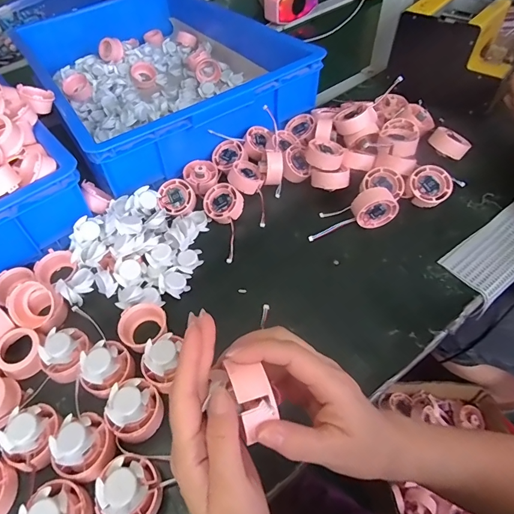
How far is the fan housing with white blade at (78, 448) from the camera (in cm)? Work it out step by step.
Endpoints: (84, 412), (84, 484)
Physical size ~ 6.7 cm
Size in the image = 484 - 412 = 72 px
Focal length ~ 380 px
Distance = focal length * physical size / size in the image = 380 * 6.7 / 72 = 35.4 cm
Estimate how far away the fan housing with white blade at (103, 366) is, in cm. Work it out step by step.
Endpoints: (105, 341), (105, 399)
Physical size ~ 6.2 cm
Size in the image = 399 - 341 = 58 px
Distance = focal length * physical size / size in the image = 380 * 6.2 / 58 = 40.6 cm
